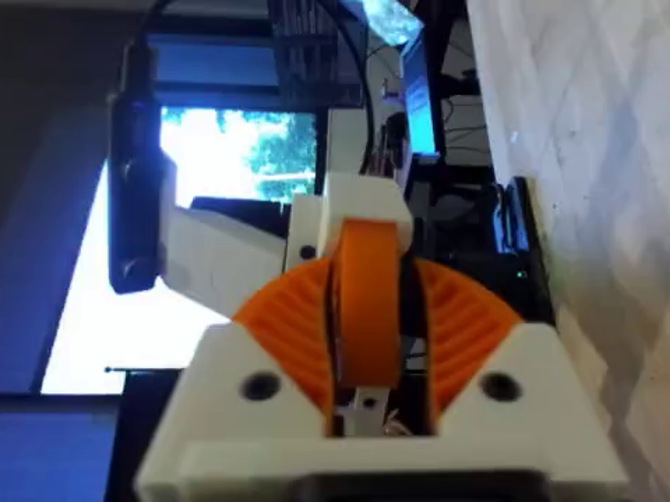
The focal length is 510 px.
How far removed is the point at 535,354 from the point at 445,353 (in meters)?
0.022

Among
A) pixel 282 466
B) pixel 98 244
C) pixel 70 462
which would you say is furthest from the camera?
pixel 98 244

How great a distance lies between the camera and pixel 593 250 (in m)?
0.325

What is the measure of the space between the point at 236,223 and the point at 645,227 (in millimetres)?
229

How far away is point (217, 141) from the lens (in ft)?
9.873

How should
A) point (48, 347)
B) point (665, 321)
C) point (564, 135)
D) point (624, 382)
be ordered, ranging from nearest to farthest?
point (665, 321) → point (624, 382) → point (564, 135) → point (48, 347)

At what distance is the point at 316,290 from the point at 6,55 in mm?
3454

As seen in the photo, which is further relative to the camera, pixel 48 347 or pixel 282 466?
pixel 48 347

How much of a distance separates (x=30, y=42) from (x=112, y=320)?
1749 millimetres

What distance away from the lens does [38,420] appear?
2.009 metres

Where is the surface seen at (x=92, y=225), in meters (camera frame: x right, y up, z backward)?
(-1.158, 0.125, -2.523)

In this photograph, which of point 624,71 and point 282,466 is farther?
point 624,71

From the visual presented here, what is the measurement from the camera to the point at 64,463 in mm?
1977

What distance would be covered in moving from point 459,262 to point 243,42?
294.7cm

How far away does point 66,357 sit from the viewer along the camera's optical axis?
2.269m

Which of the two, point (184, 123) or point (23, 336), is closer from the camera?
point (23, 336)

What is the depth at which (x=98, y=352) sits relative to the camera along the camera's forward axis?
229.7cm

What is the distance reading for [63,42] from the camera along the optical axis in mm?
2990

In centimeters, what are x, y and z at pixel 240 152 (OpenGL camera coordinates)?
(-54.5, 57.4, -300.3)

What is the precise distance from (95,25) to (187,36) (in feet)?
1.878

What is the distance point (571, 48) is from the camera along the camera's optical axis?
1.187 feet

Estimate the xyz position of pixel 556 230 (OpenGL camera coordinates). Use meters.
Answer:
(0.171, 0.016, -0.384)

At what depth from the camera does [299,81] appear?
2.095 m
